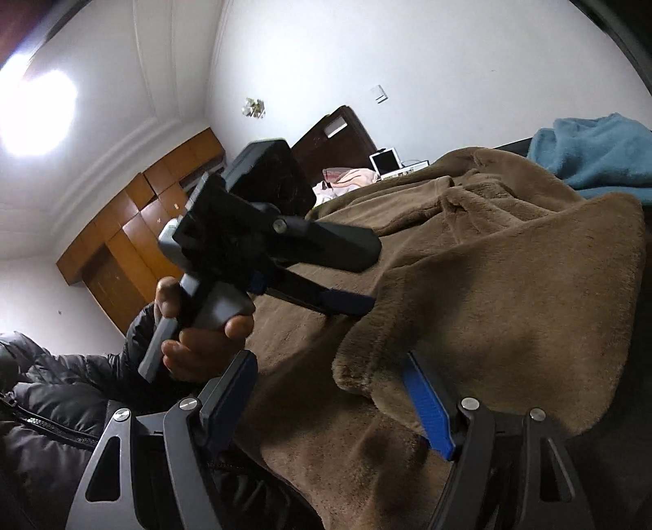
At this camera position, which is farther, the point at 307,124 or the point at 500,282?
the point at 307,124

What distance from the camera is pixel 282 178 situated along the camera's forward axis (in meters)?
0.179

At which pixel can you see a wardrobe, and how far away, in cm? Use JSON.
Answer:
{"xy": [135, 236], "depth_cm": 266.9}

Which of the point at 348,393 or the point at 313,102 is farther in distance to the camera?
the point at 313,102

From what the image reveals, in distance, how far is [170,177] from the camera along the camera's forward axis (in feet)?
9.291

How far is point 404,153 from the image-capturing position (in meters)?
1.207

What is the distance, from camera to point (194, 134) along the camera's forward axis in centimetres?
288.2

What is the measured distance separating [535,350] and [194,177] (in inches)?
165.05

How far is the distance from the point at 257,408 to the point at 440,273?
0.565 ft

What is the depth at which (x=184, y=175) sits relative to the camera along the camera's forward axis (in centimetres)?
293.4

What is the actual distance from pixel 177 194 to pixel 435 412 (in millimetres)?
3865

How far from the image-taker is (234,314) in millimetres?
150

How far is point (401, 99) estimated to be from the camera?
0.948 meters

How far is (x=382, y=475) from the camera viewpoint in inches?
3.55

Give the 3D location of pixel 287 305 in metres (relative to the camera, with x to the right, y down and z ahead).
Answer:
(-0.055, 0.025, 0.320)

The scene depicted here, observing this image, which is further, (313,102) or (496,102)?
(313,102)

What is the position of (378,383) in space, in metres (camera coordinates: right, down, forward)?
(0.026, 0.052, 0.126)

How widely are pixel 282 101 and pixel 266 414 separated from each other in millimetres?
2108
